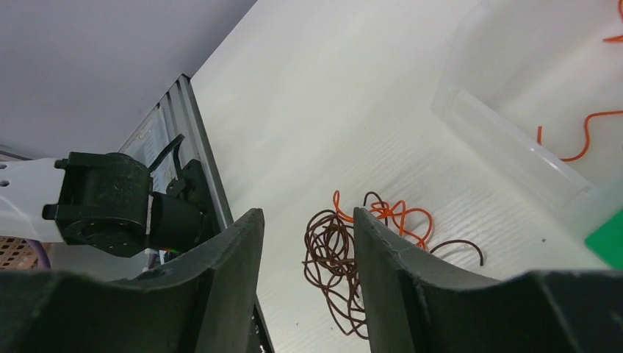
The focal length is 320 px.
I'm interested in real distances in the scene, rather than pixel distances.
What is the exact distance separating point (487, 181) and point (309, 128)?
7.06 inches

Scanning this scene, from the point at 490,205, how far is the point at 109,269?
54.4 cm

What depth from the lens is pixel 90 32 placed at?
0.470 meters

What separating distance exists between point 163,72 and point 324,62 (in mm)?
343

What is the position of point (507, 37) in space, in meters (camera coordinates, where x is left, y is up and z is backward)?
(-0.122, 0.086, -0.194)

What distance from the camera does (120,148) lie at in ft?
2.042

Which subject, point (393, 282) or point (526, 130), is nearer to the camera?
point (393, 282)

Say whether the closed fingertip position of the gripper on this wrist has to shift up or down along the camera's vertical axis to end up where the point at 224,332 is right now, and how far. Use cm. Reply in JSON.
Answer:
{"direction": "down", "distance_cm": 2.3}

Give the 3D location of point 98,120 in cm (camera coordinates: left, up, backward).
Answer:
(38.2, 10.4, -56.8)

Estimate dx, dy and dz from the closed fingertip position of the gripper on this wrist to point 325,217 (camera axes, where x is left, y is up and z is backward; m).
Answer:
(-0.015, -0.018, -0.132)

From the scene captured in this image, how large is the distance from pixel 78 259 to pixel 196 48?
17.44 inches

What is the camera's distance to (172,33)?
0.515 m

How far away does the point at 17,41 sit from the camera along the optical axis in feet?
1.457

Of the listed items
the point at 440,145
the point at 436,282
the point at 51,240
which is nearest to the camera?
the point at 436,282

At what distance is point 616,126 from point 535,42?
0.265ft

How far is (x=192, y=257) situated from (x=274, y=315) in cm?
22.8

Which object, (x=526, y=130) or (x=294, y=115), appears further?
(x=294, y=115)

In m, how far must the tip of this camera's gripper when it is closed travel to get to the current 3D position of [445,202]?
0.131

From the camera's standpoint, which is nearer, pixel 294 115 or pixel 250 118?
pixel 294 115

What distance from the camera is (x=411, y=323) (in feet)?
0.207

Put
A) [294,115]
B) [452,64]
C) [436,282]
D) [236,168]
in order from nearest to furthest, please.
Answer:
[436,282], [452,64], [294,115], [236,168]

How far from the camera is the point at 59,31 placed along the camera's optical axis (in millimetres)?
454

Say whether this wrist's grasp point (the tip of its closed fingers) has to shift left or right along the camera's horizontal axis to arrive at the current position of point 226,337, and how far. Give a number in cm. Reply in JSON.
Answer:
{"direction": "left", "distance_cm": 2.0}

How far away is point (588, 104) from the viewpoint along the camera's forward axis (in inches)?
7.78

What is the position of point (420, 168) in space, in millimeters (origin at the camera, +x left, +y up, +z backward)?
(-88, 7, -252)

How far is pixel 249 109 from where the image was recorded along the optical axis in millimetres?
411

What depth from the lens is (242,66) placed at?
1.487ft
